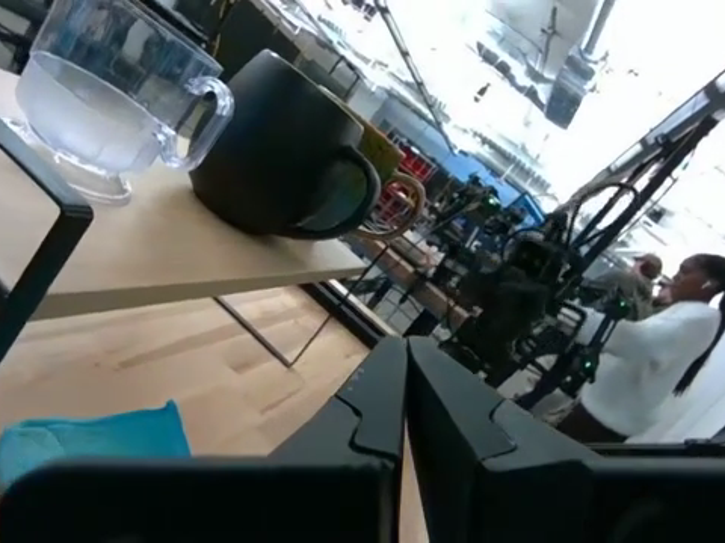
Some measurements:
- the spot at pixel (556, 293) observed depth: 61cm
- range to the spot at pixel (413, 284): 198cm
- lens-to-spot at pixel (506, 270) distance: 64cm
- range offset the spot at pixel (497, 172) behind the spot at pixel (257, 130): 455cm
